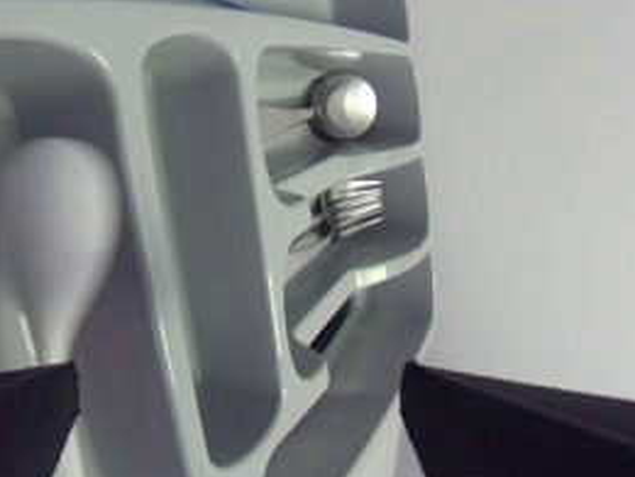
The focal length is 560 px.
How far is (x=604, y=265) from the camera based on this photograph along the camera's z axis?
574 millimetres

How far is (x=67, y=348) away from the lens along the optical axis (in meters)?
0.127

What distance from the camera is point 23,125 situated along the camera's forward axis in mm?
120

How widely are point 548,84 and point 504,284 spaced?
0.232m

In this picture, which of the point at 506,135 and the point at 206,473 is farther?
the point at 506,135

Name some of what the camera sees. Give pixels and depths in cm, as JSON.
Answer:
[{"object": "white spoon", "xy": [62, 223], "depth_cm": 11.4}]

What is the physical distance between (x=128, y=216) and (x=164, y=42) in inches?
1.86

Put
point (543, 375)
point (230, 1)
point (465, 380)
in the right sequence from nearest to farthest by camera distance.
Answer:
point (465, 380) < point (230, 1) < point (543, 375)

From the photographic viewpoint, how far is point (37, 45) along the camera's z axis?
0.097m

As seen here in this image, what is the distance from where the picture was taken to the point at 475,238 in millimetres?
621

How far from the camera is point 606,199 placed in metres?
0.554

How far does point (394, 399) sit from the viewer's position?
303mm

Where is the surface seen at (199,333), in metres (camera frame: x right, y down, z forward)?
(-0.040, 0.033, 0.184)

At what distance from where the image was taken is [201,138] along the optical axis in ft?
0.539

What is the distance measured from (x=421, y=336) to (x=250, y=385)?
211 millimetres

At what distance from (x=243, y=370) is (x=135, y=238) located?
0.252 ft

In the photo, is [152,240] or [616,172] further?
[616,172]

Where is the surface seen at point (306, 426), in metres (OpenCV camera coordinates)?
(-0.004, 0.096, 0.272)
